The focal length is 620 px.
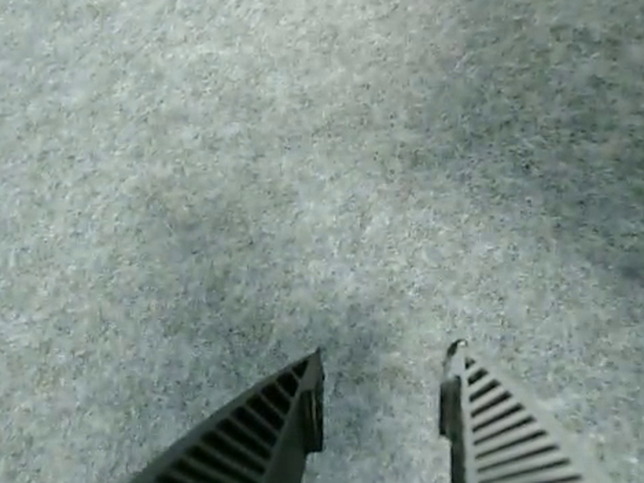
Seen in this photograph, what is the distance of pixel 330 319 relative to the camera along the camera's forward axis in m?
0.20

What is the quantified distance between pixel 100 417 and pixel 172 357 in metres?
0.03

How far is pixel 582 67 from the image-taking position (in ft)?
0.65

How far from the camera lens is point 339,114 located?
227 mm

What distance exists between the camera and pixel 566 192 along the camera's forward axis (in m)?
0.18

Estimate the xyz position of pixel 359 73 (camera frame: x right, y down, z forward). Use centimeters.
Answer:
(1.4, -6.2, 23.2)

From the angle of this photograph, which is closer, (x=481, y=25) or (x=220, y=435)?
(x=220, y=435)

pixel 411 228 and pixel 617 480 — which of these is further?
pixel 411 228

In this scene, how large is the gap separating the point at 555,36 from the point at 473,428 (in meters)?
0.15

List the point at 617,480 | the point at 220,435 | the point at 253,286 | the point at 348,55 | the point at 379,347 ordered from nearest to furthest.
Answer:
the point at 220,435 → the point at 617,480 → the point at 379,347 → the point at 253,286 → the point at 348,55

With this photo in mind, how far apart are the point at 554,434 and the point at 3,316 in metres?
0.22

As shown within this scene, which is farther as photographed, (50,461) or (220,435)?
(50,461)

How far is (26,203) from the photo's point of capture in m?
0.27

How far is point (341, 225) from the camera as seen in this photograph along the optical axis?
8.19 inches

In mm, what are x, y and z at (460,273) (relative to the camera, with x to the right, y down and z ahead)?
(42, 10, 185)

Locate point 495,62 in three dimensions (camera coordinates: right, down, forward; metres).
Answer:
(0.058, -0.060, 0.211)

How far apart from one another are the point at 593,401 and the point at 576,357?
0.48 inches

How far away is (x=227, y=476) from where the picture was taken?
0.313ft

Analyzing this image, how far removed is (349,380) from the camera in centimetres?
18.5

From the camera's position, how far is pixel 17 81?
0.31m

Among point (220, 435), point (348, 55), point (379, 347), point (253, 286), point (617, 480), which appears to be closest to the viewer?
point (220, 435)

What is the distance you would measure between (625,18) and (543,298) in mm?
97

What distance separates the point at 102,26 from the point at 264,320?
0.18m
